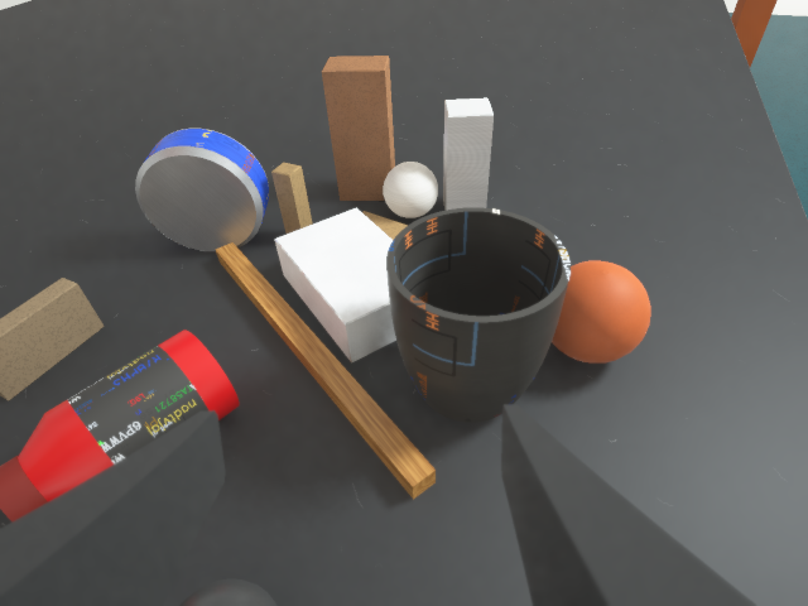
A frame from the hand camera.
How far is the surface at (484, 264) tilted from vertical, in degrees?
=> 3 degrees
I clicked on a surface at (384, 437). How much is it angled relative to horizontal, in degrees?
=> 0 degrees
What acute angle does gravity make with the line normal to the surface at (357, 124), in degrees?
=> 90 degrees
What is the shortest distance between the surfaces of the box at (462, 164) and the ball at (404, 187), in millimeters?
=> 6 millimeters
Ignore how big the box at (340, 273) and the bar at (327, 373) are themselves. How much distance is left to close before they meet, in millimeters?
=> 9 millimeters
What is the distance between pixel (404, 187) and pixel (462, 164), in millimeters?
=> 45 millimeters
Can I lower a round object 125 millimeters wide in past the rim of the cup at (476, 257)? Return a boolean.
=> false
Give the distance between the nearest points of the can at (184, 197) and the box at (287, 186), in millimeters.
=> 8 millimeters
